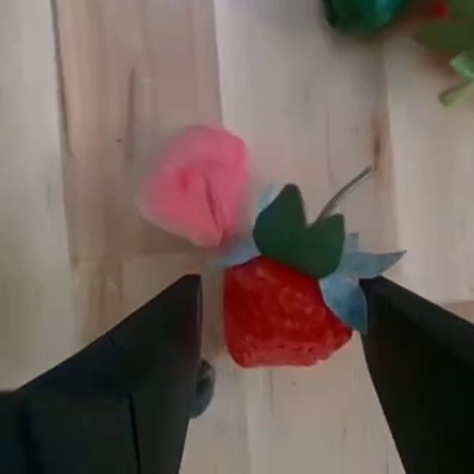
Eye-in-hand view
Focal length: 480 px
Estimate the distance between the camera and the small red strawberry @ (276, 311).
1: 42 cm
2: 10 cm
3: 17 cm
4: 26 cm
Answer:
2
